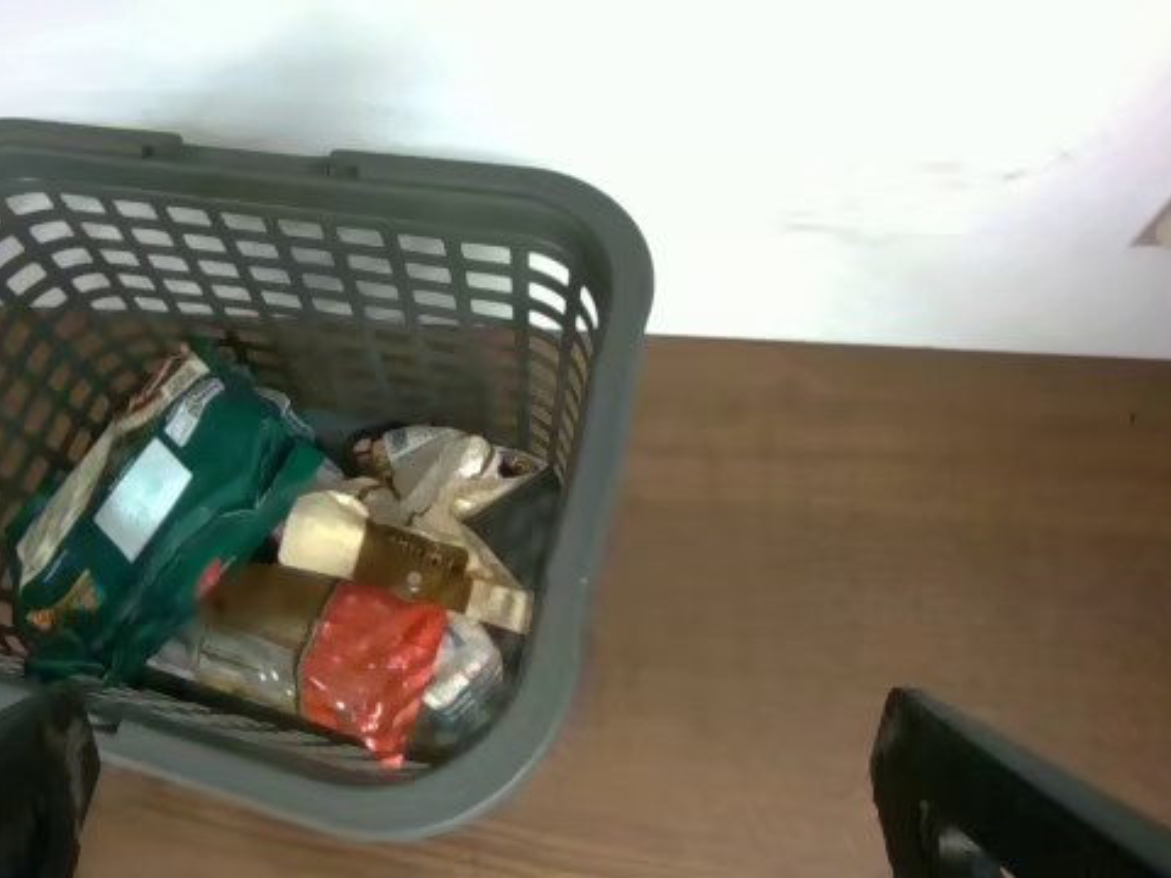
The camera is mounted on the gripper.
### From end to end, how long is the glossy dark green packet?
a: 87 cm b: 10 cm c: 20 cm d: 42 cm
c

